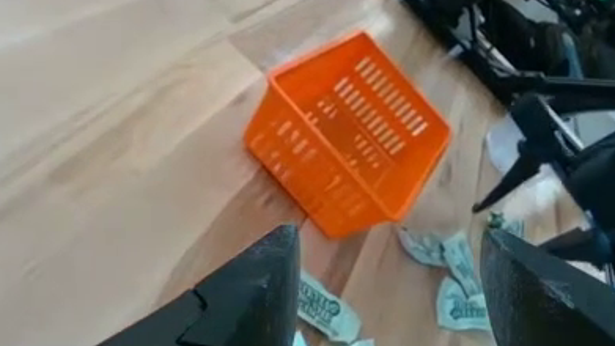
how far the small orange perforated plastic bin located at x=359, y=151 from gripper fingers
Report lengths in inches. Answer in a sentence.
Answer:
Measured from the fingertips, the small orange perforated plastic bin is 12.1 in away.
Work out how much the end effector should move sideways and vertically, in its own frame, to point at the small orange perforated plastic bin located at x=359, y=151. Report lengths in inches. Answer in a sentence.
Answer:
Aligning the claw with the small orange perforated plastic bin located at x=359, y=151 in the tool frame takes 0.2 in left and 3.0 in down.
